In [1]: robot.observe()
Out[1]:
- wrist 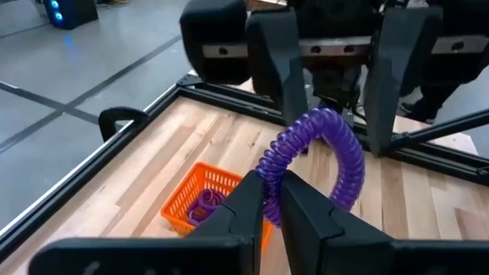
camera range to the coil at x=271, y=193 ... 3.8in
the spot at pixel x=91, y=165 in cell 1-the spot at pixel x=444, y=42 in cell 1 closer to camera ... the spot at pixel x=444, y=42 in cell 1
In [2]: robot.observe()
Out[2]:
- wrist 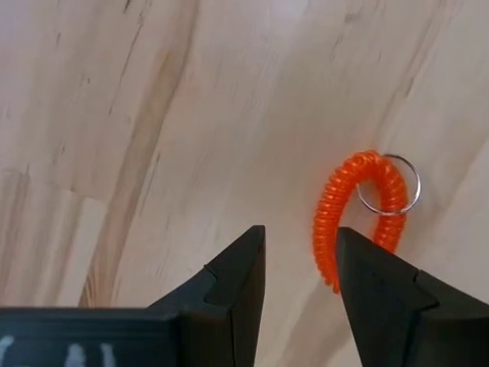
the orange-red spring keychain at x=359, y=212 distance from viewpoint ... 5.2in
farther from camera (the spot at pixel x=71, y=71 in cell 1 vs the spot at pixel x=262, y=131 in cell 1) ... the spot at pixel x=71, y=71 in cell 1
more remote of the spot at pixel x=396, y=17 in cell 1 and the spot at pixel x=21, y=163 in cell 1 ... the spot at pixel x=21, y=163 in cell 1
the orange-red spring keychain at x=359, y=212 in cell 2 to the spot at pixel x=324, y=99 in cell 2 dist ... 1.9in
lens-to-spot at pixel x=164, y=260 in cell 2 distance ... 5.7in
